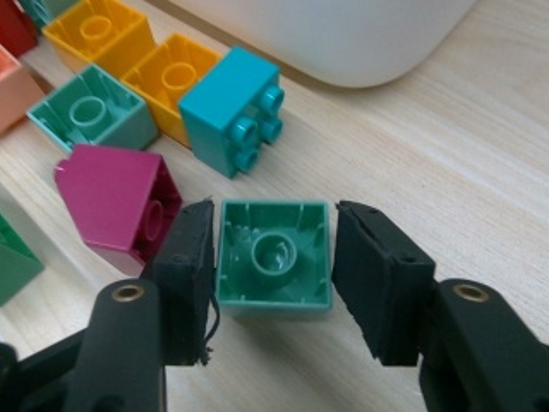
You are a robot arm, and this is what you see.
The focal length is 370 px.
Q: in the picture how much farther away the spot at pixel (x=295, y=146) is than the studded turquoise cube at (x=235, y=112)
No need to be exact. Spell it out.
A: Three centimetres.
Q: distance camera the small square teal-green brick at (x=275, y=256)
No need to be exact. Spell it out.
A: Ten centimetres.
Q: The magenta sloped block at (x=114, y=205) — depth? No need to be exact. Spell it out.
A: Ten centimetres.
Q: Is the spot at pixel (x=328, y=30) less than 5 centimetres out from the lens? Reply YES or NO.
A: NO.
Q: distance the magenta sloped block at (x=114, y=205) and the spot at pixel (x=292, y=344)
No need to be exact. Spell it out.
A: Seven centimetres.
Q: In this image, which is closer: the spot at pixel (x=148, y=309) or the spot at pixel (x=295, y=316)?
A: The spot at pixel (x=148, y=309).
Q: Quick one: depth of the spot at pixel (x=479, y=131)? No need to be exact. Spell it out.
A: Fifteen centimetres.
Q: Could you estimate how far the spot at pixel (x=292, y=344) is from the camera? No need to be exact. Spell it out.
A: Twelve centimetres.
